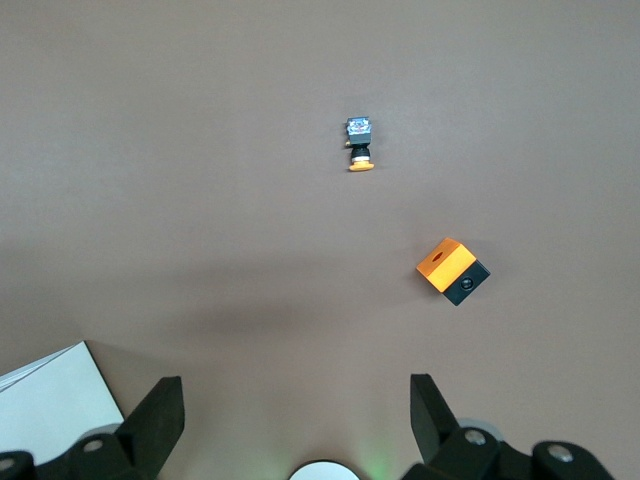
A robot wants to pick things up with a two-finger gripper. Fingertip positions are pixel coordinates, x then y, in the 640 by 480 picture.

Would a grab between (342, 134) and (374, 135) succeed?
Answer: Yes

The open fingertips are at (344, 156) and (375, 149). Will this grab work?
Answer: Yes

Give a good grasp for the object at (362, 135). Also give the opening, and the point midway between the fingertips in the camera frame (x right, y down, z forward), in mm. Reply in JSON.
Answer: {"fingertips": [[341, 146], [376, 143]], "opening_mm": 54, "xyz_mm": [57, -151, 606]}

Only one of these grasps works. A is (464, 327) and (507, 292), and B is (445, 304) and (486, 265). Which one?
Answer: B

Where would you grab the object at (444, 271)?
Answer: [[433, 292], [472, 250]]

